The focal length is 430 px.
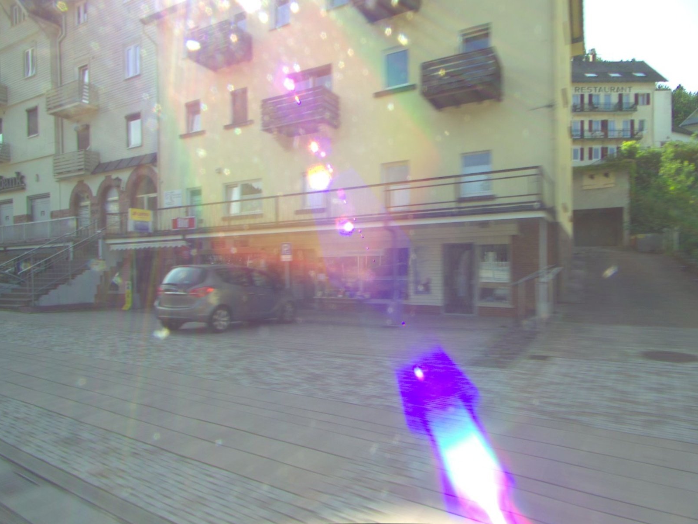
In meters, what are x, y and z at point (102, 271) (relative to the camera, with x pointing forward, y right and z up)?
(18.30, -10.10, -0.40)

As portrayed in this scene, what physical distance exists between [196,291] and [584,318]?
9012 millimetres

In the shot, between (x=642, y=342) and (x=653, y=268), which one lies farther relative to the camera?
(x=653, y=268)

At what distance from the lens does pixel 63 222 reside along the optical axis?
20.3 m

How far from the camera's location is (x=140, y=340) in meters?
9.24

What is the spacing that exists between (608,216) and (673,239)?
7.52m

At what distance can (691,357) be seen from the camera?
5.90 metres

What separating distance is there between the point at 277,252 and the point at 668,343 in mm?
12995

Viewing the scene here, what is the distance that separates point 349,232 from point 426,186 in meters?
2.91

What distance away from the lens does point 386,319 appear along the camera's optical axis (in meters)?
13.2

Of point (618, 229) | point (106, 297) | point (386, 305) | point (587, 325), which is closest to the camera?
point (587, 325)

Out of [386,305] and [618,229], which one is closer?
[386,305]

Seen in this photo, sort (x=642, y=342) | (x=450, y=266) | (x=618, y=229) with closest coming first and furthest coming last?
(x=642, y=342) → (x=450, y=266) → (x=618, y=229)

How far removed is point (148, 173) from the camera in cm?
2102

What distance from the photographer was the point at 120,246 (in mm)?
18068

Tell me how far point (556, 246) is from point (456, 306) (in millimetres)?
3462

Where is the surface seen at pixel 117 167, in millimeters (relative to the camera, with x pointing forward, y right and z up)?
(22122, -11440, 4496)

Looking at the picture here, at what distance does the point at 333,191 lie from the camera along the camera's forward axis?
12.9 metres

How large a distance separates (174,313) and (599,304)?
10948 mm

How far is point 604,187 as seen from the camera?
82.0ft

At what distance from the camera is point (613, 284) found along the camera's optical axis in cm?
1395

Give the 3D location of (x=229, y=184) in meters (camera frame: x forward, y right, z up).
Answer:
(18.62, -5.03, 3.16)

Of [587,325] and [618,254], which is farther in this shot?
[618,254]
